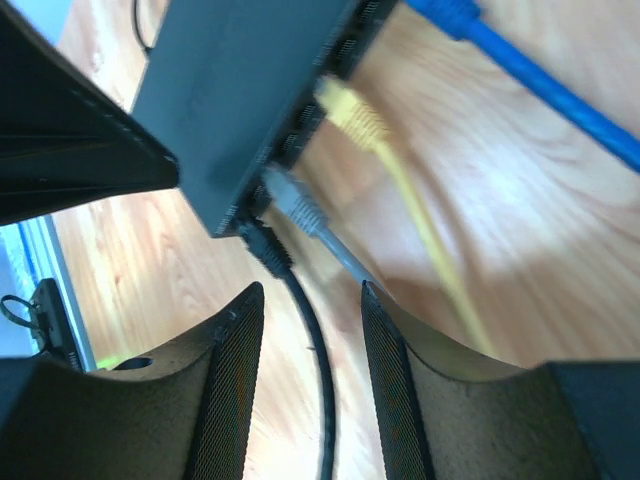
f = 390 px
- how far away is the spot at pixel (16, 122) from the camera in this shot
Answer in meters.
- Somewhere near 0.121 m.
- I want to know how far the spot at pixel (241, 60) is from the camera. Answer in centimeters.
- 15.8 cm or so.
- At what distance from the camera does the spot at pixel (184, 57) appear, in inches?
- 7.1 in.
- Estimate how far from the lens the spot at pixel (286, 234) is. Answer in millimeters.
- Somewhere near 185 mm.
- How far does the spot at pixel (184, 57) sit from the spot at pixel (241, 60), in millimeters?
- 41 mm
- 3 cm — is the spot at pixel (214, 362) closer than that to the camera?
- nope
